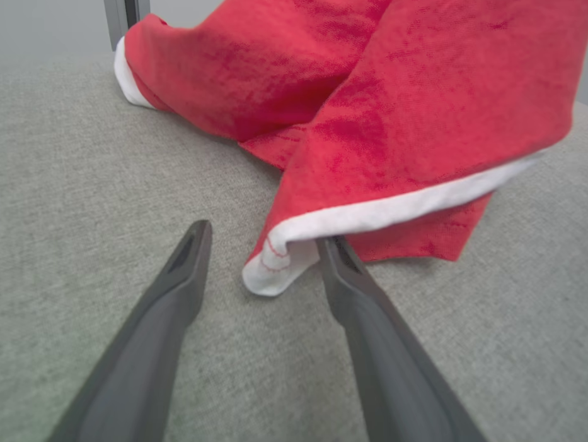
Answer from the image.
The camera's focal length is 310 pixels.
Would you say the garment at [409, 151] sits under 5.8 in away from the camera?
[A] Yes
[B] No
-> [A] Yes
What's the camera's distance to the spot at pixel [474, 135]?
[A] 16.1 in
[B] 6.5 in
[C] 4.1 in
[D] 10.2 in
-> [C] 4.1 in
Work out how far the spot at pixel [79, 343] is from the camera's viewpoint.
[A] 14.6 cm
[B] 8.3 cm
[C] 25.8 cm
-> [B] 8.3 cm
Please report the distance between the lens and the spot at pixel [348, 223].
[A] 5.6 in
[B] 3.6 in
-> [B] 3.6 in
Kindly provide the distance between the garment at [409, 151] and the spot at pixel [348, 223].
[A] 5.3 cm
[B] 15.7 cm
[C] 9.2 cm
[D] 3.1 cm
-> [D] 3.1 cm
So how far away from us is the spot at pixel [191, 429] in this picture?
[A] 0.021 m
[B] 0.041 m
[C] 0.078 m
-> [C] 0.078 m
